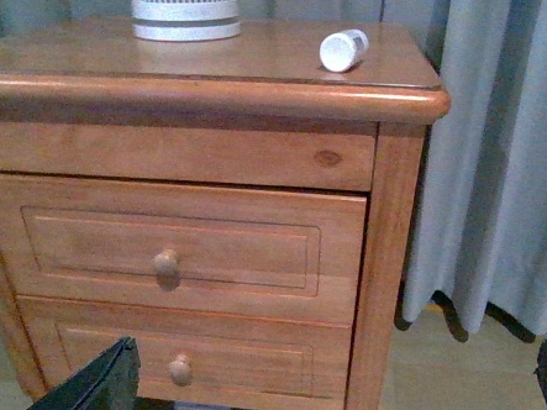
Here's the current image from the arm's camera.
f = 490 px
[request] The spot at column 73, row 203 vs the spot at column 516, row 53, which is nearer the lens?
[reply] The spot at column 73, row 203.
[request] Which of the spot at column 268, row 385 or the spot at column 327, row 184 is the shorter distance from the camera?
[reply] The spot at column 327, row 184.
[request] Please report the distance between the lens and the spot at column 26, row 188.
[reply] 49.9 cm.
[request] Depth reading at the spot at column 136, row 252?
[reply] 51.2 cm.
